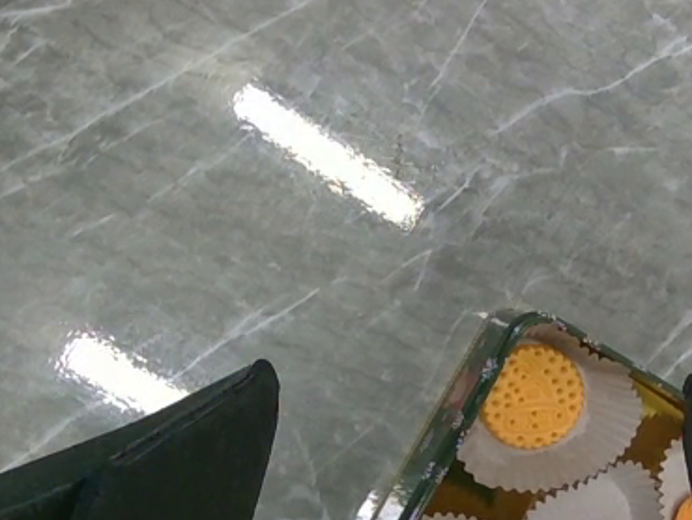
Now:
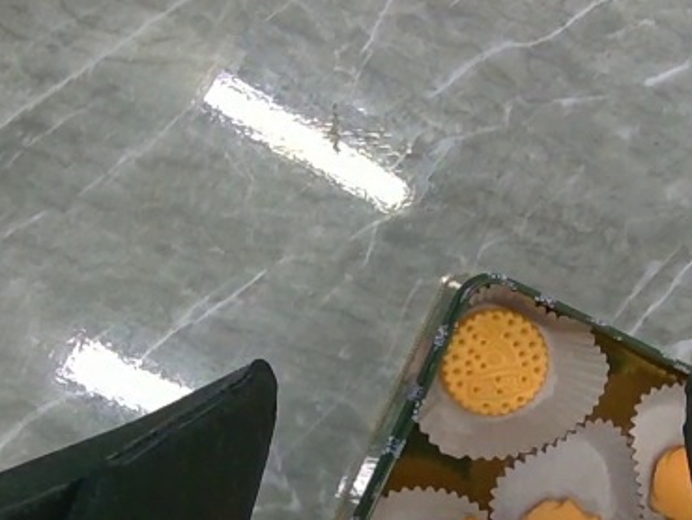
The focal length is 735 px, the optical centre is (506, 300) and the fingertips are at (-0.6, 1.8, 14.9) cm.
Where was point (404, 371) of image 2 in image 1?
[444, 398]
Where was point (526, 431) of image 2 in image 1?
[557, 466]
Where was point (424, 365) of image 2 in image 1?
[469, 395]
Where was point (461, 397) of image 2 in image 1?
[497, 428]
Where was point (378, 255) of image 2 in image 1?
[428, 283]
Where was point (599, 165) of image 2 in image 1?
[645, 214]
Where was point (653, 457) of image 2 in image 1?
[676, 501]
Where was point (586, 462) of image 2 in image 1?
[610, 501]
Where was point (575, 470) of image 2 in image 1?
[599, 508]
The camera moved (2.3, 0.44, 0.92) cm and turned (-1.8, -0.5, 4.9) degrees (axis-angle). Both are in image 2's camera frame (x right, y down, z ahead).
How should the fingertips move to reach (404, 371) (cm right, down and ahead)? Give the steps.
In image 1: (444, 398)
Lens distortion: small
With the camera's turn undone = (444, 398) rotated by (1.8, 0.5, -4.9) degrees = (458, 379)
Shift in x = 458 − 404 = 54 px
Pixels from centre = 458 − 506 = -48 px
Depth = (focal length × move right − pixels from centre × move ahead) / shift = (735 × 2.3 − (-48) × 0.92) / 54 = (1690.5 − (-44.16)) / 54 = 1734.66 / 54 = 32.1 cm
Right of the camera = (x − centre x) × depth / focal length = (404 − 506) × 32.1 / 735 = -4.5 cm
Down from the camera = (y − centre y) × depth / focal length = (371 − 300) × 32.1 / 735 = 3.1 cm
Offset = (right, down, depth) − fingertips = (-4.5, 3.1, 32.1) − (-0.6, 1.8, 14.9) = (-3.9, 1.3, 17.2) cm
Is that point where the fingertips would close? no
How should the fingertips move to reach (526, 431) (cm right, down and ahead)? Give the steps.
In image 1: (557, 466)
Lens distortion: small
With the camera's turn undone = (557, 466) rotated by (1.8, 0.5, -4.9) degrees = (576, 437)
Shift in x = 576 − 526 = 50 px
Pixels from centre = 576 − 506 = 70 px
Depth = (focal length × move right − pixels from centre × move ahead) / shift = (735 × 2.3 − 70 × 0.92) / 50 = (1690.5 − 64.4) / 50 = 1626.1 / 50 = 32.5 cm
Right of the camera = (x − centre x) × depth / focal length = (526 − 506) × 32.5 / 735 = 0.9 cm
Down from the camera = (y − centre y) × depth / focal length = (431 − 300) × 32.5 / 735 = 5.8 cm
Offset = (right, down, depth) − fingertips = (0.9, 5.8, 32.5) − (-0.6, 1.8, 14.9) = (1.5, 4.0, 17.6) cm
Is that point where the fingertips would close? no
